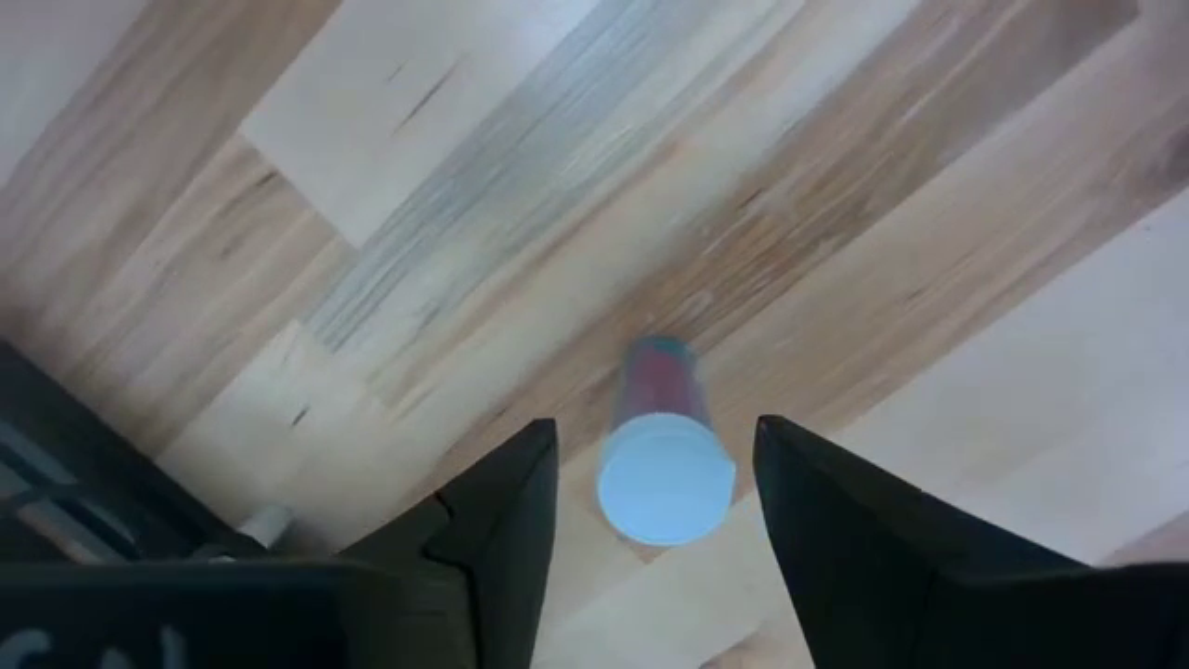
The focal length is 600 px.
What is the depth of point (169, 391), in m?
0.19
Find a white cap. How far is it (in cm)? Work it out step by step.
Position in the image: (666, 476)
Endpoints: (657, 545), (674, 414)
Size in pixels = √((674 - 657)² + (545 - 414)²) = 132 px
Real size ≈ 2.7 cm
Distance from the camera = focal length · real size / size in pixels = 600 · 2.7 / 132 = 12.3 cm
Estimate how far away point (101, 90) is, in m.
0.16
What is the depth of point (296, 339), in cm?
18.0
